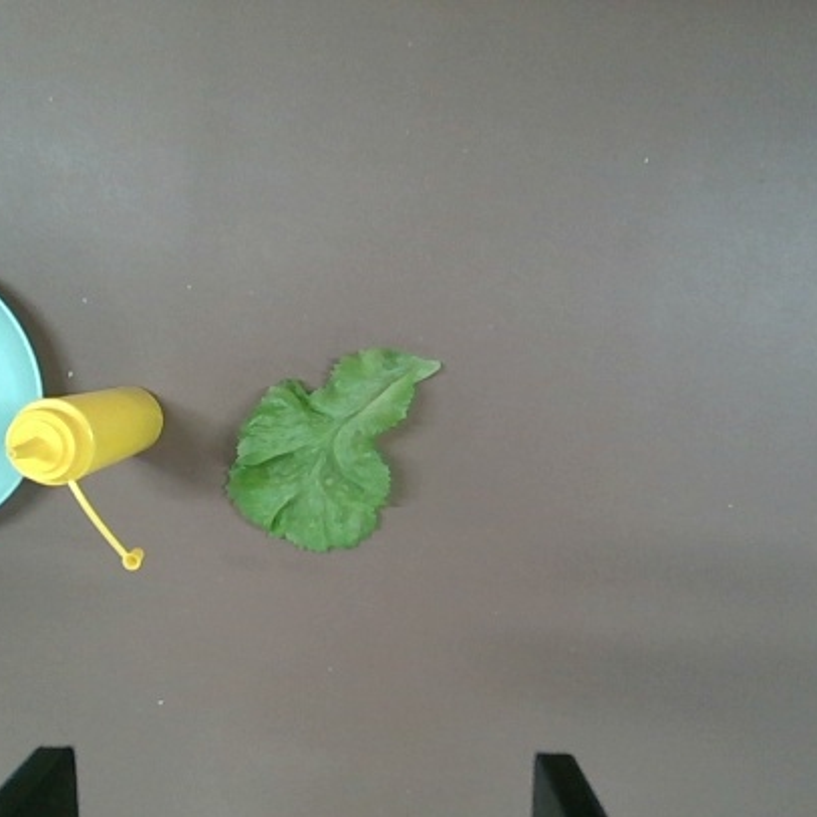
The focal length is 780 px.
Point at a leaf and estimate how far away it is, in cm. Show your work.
Pixel: (310, 473)
Edge pixels: (286, 537), (358, 353)
Size in the image = sqrt((358 - 286)^2 + (537 - 353)^2) = 198 px
Physical size: about 14.0 cm
Depth = focal length * physical size / size in the image = 780 * 14.0 / 198 = 55.2 cm
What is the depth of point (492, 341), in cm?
53.6
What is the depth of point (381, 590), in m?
0.57
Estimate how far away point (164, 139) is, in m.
0.52
